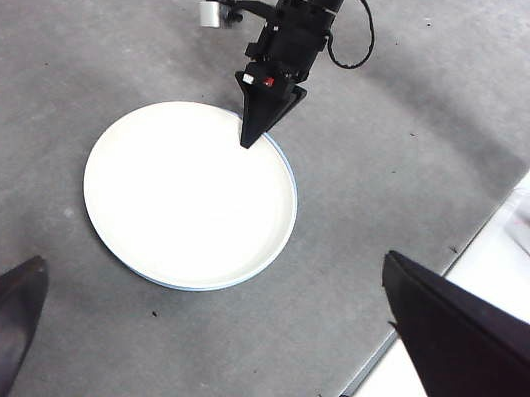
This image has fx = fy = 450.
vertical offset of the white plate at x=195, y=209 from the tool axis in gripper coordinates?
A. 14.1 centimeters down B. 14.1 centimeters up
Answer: A
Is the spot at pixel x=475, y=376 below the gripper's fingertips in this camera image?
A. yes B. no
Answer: A
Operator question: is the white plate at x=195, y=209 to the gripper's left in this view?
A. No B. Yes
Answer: B
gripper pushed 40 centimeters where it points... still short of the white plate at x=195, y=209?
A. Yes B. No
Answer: B
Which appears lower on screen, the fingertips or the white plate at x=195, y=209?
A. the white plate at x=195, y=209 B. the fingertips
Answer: B
